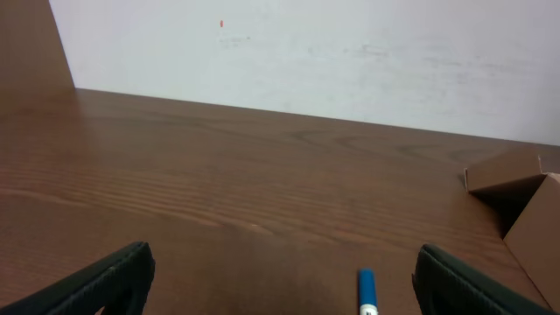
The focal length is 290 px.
Depth-wise, along the approach, the box at pixel (514, 178) lies in front of the fingers by 22.0 cm.
The vertical component of the blue marker at pixel (366, 279)'s offset from the gripper axis, in the wrist image, is 15.3 cm down.
Ignoring sideways offset, the blue marker at pixel (366, 279) is ahead of the fingertips along the gripper's axis by 12.3 cm.
